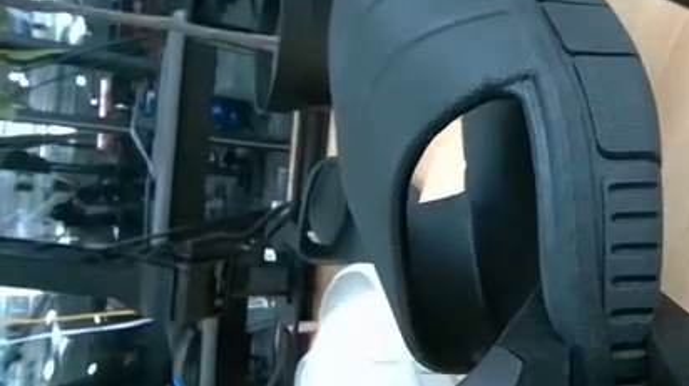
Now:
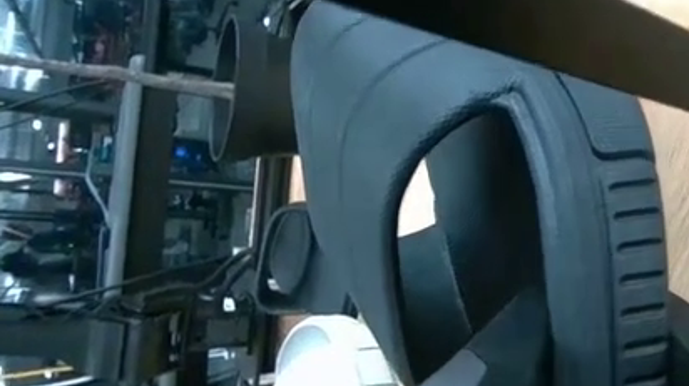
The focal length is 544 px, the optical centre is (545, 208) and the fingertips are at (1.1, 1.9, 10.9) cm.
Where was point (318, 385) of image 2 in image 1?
[364, 327]
